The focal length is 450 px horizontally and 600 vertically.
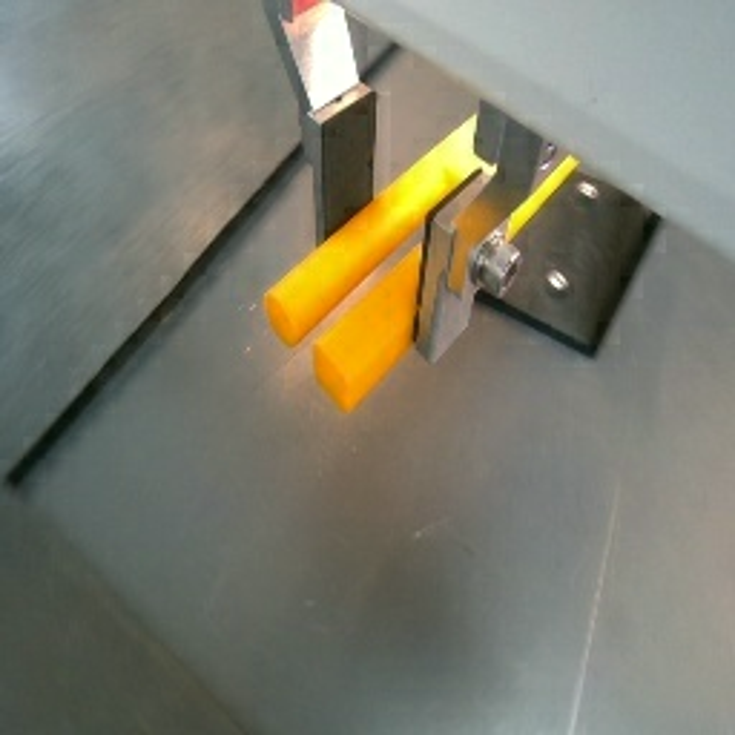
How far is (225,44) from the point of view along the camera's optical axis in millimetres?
302

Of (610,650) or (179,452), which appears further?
(179,452)

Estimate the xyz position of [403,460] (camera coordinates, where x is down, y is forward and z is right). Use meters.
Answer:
(0.033, 0.222, 0.022)

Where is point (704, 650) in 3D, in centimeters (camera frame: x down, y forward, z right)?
(8.6, 18.2, 14.1)

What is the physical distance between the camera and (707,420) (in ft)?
0.760

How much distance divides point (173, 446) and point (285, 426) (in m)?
0.056

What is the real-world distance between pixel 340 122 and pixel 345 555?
0.136m

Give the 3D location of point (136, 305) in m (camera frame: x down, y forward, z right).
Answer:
(-0.027, 0.250, -0.124)

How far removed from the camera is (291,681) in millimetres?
177

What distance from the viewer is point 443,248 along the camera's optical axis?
10.7cm

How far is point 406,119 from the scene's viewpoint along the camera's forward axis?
36.4cm

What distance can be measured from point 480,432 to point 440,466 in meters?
0.027

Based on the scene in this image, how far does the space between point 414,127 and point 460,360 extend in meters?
0.178

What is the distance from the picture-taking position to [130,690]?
0.507 feet

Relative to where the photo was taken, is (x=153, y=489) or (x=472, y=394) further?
(x=472, y=394)

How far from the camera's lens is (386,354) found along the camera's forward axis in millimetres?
128

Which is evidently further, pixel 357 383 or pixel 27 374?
pixel 27 374

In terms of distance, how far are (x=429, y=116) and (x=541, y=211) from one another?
0.393 feet

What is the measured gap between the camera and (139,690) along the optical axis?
156 mm

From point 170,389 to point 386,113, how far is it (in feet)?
0.794

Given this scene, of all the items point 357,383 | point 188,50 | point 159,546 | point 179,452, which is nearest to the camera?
point 357,383

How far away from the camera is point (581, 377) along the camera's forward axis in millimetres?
245

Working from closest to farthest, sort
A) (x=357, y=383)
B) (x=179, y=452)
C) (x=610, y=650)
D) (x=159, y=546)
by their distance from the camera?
(x=357, y=383)
(x=610, y=650)
(x=159, y=546)
(x=179, y=452)
